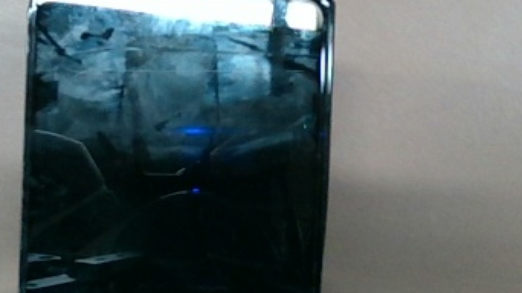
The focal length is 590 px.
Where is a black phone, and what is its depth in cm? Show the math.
Pixel: (180, 98)
Edges: (23, 221), (322, 231)
Apparent span = √((322 − 23)² + (231 − 221)²) = 299 px
Physical span ≈ 6.9 cm
Depth = focal length × physical span / apparent span = 590 × 6.9 / 299 = 13.6 cm
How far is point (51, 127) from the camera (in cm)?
13.6
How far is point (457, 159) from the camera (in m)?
0.203
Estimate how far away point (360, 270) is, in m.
0.201
